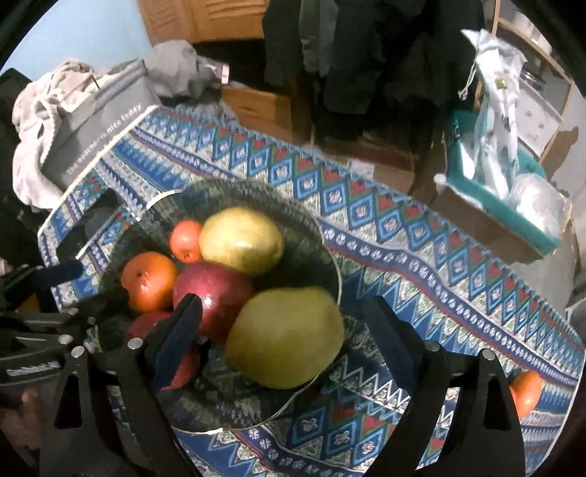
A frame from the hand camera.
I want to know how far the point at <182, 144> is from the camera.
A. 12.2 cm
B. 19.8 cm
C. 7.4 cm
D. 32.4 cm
D
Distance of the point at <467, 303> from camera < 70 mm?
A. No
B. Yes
A
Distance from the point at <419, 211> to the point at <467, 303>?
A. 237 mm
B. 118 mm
B
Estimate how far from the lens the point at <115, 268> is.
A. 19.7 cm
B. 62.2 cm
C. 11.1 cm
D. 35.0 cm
A
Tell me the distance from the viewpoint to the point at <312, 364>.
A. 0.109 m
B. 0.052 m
A
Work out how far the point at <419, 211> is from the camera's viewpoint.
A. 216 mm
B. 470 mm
A
